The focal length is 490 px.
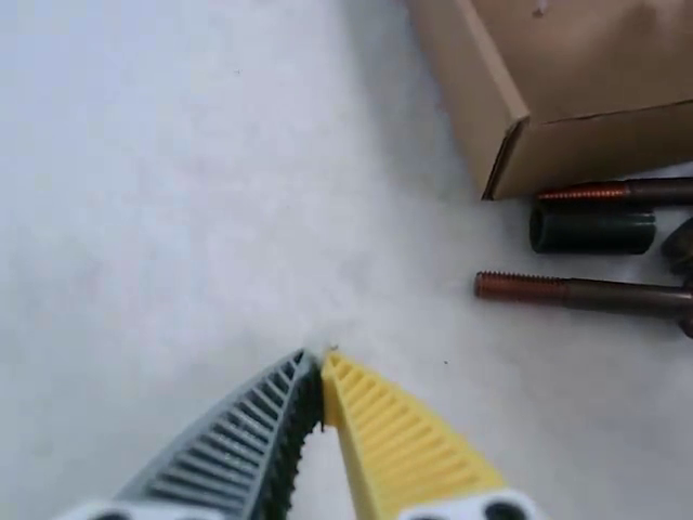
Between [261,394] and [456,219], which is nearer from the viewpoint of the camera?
[261,394]

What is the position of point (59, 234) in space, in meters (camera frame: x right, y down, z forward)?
(-0.117, -0.011, 0.200)

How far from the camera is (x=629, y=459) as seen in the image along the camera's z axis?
0.15 metres

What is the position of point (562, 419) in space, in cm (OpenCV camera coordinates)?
(6.7, 4.9, 15.3)

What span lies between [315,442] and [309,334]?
1.41 inches

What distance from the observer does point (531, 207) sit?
0.18 meters

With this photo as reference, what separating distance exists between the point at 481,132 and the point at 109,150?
0.511 ft

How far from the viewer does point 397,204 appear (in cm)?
18.7

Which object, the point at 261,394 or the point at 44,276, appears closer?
the point at 261,394

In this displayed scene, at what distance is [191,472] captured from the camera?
8.9cm

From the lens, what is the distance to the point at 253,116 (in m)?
0.21

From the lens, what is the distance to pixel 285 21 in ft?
0.76

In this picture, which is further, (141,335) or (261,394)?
(141,335)

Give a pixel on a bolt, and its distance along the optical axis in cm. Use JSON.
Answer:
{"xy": [585, 294], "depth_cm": 15.8}

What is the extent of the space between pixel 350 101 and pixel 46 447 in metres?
0.17

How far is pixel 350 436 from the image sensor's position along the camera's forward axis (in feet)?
0.34

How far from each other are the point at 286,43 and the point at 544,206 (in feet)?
0.45

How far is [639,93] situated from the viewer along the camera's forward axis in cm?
19.4

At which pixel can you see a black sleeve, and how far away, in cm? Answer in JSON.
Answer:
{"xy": [592, 230], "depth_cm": 15.9}
